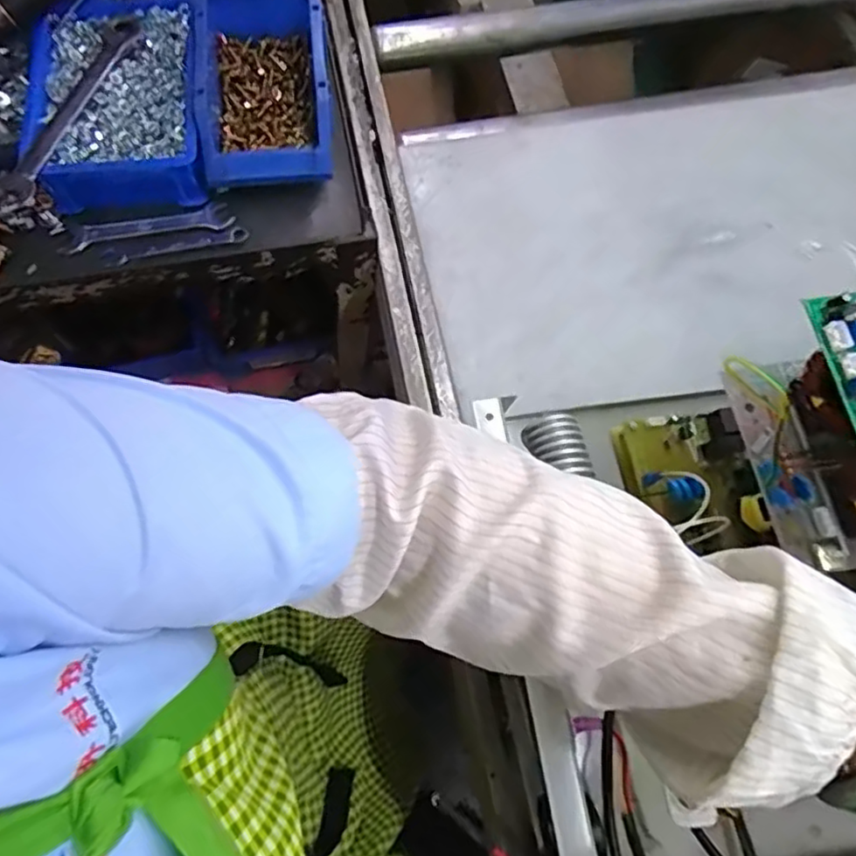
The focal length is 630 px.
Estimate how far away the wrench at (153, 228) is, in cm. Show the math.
Edges: (61, 247), (236, 221)
True size across the line of sight ≈ 15.9 cm
Apparent size = √((236 - 61)² + (247 - 221)²) = 177 px
Distance from the camera = focal length · true size / apparent size = 630 · 15.9 / 177 = 56.6 cm
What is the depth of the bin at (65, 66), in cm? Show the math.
Edges: (113, 2), (114, 212)
True size across the line of sight ≈ 19.0 cm
Apparent size = √((114 - 113)² + (212 - 2)²) = 210 px
Distance from the camera = focal length · true size / apparent size = 630 · 19.0 / 210 = 57.0 cm
